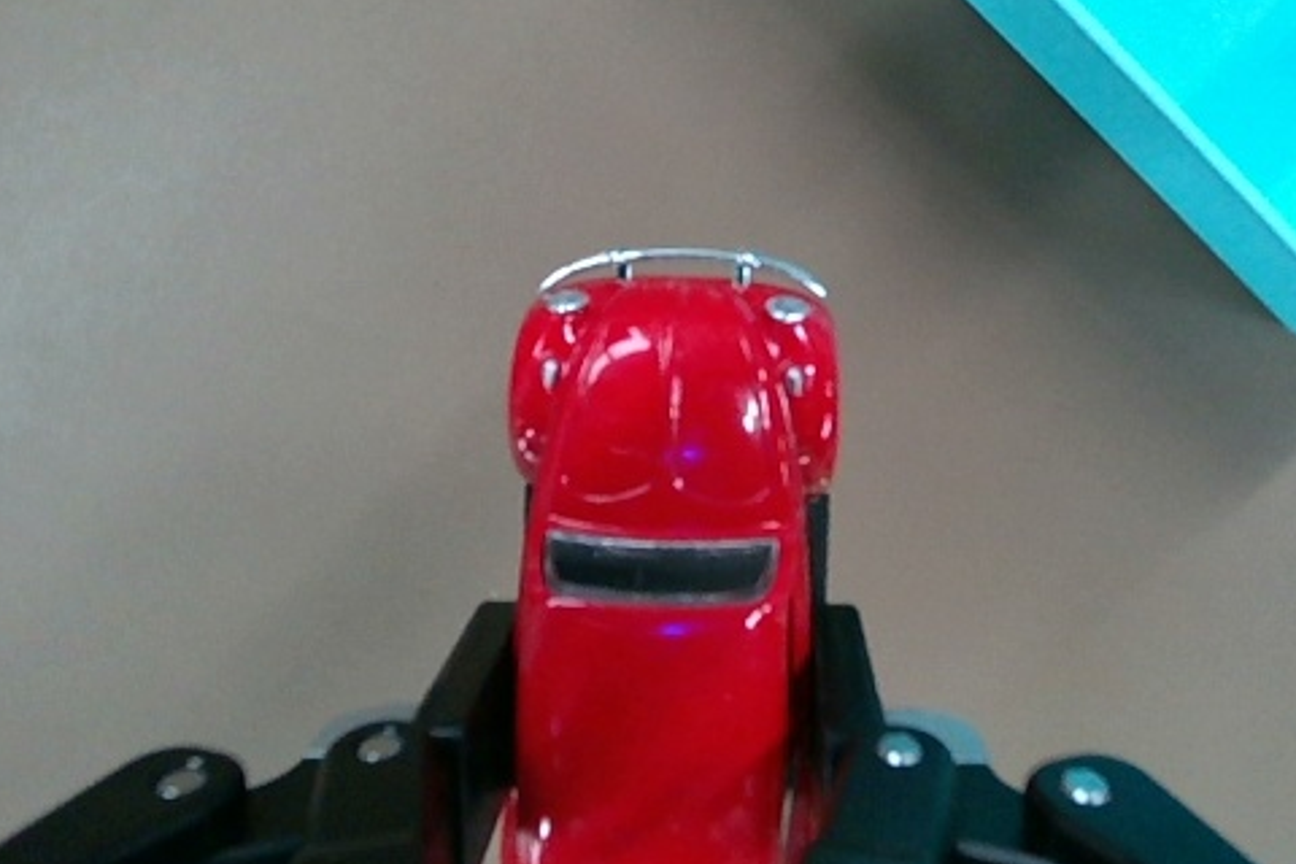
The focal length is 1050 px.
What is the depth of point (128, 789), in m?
0.106
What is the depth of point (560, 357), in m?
0.141
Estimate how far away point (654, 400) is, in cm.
13.2
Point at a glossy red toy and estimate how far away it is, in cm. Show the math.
Pixel: (662, 576)
Endpoints: (521, 585), (810, 590)
Size in the image = √((810 - 521)² + (590 - 585)²) = 289 px
Actual size ≈ 3.6 cm
Distance = focal length · actual size / size in the image = 1050 · 3.6 / 289 = 13.1 cm
